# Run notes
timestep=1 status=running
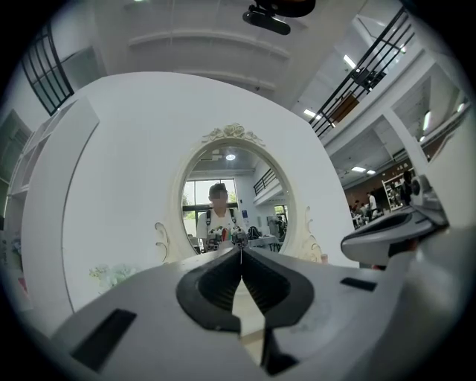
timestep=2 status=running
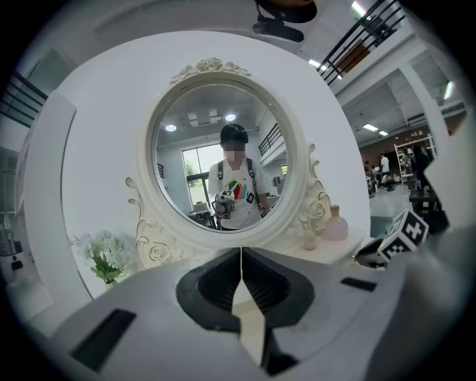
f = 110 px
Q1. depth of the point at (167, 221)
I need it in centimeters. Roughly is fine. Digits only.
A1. 26

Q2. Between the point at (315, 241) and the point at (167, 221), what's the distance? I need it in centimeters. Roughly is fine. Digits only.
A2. 42

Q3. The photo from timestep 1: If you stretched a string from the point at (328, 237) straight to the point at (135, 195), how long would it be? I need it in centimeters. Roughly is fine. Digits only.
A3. 88

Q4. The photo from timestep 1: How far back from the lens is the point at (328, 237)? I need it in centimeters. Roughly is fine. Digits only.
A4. 47

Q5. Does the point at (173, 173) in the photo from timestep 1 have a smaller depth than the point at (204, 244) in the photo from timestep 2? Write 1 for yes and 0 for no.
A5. 0

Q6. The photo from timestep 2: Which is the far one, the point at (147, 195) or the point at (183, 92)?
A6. point at (183, 92)

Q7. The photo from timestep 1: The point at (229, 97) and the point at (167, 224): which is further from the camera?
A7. point at (229, 97)

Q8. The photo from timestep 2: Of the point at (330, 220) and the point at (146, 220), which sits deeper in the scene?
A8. point at (330, 220)

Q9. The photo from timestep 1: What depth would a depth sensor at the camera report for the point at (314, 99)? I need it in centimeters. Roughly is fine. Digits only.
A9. 364

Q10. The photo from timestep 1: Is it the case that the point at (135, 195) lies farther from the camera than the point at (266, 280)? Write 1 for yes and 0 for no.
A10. 1

